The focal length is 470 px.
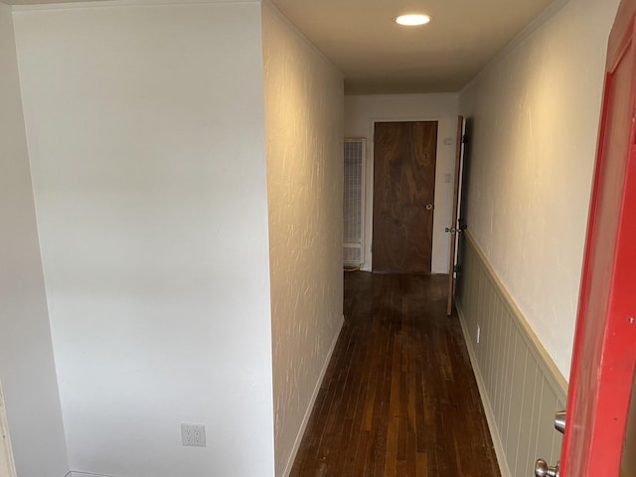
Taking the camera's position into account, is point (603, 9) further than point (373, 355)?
No

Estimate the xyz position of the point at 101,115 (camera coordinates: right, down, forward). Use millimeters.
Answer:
(-853, -485, 1856)

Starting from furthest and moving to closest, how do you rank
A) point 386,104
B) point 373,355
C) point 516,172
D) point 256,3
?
1. point 386,104
2. point 373,355
3. point 516,172
4. point 256,3

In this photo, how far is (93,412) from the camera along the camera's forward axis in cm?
216

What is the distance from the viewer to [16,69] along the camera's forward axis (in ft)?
6.03

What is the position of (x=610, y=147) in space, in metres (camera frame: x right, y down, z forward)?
(0.45, -0.14, 0.73)

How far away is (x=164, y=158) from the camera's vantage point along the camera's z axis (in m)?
1.86

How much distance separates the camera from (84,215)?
1959 mm

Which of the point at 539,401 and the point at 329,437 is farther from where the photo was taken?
the point at 329,437

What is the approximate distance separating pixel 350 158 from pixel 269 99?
13.0 ft

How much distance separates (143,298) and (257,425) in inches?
29.0

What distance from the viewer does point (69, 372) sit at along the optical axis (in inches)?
83.6

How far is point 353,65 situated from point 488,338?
2002mm

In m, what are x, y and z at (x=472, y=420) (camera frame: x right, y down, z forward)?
(0.90, 1.06, 2.74)

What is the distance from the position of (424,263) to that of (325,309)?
286 centimetres

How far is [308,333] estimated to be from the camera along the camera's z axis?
2.74 m

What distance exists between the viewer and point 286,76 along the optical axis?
209 centimetres

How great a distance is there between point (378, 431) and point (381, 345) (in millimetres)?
1168

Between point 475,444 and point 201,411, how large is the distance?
1.47 m

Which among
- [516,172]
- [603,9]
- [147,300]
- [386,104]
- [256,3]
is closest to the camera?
[603,9]

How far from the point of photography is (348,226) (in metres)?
5.93

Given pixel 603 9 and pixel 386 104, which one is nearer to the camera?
pixel 603 9

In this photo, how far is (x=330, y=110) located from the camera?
3.26 m
